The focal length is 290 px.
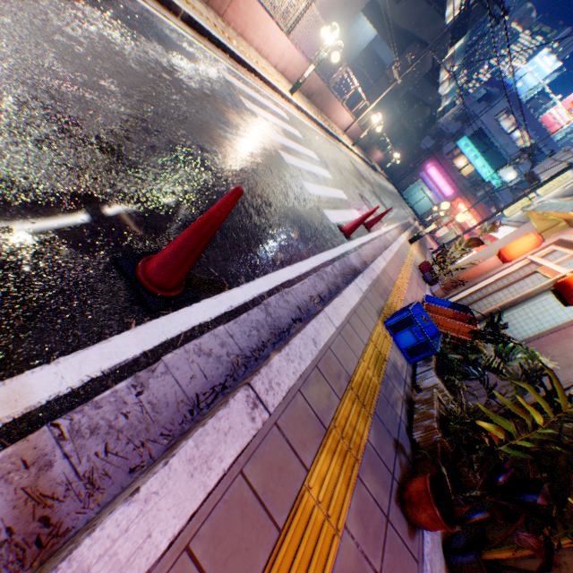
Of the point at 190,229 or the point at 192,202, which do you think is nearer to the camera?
the point at 190,229

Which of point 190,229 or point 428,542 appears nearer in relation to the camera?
point 190,229

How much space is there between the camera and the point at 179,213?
2.40 m

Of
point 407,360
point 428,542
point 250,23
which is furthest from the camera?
point 250,23

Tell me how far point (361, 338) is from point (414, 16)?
28.4 m

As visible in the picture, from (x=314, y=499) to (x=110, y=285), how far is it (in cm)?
162

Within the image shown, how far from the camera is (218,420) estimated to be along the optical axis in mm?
1388

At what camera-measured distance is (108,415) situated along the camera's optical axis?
1.25 metres

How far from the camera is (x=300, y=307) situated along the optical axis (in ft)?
9.70

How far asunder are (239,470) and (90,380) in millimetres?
788

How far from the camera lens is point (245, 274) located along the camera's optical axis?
2.61 meters

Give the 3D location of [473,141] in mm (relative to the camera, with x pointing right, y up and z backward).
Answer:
(23843, 18468, -36594)

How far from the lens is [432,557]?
78.3 inches

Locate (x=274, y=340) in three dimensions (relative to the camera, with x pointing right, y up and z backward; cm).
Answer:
(-10, -44, -235)

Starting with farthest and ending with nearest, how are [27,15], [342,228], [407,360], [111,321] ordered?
1. [342,228]
2. [407,360]
3. [27,15]
4. [111,321]

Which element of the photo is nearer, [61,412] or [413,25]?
[61,412]

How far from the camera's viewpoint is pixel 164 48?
430 cm

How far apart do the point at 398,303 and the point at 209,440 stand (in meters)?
4.56

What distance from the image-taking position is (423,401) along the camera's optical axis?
295 centimetres

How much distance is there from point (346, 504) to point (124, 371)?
4.78 ft

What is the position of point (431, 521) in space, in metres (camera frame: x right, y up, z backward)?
(0.95, -1.55, -1.89)

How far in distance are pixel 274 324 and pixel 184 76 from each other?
4.16m

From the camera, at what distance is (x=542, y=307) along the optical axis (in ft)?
24.8
